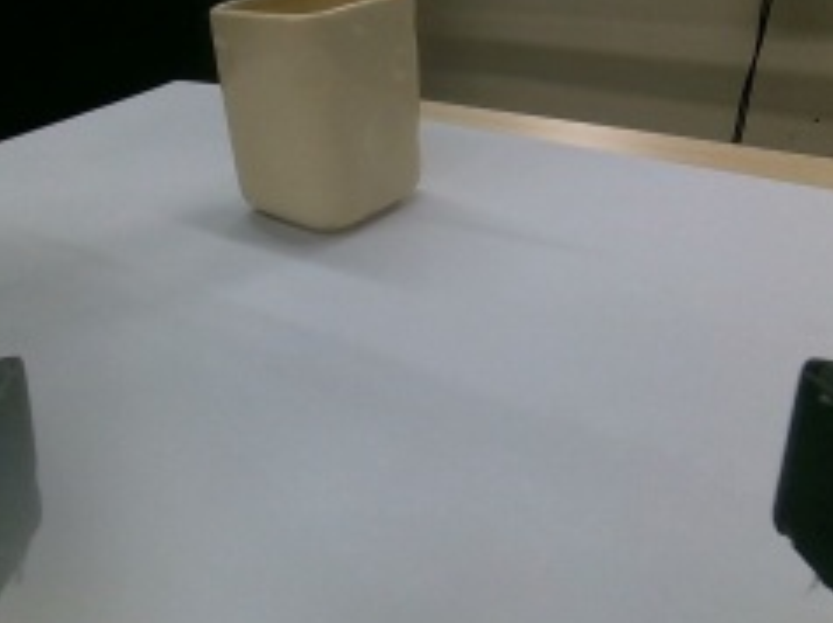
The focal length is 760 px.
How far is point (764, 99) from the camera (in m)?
1.334
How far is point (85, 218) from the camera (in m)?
0.448
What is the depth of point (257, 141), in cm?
38.8
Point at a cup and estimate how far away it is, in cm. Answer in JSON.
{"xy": [313, 40], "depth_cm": 33.6}
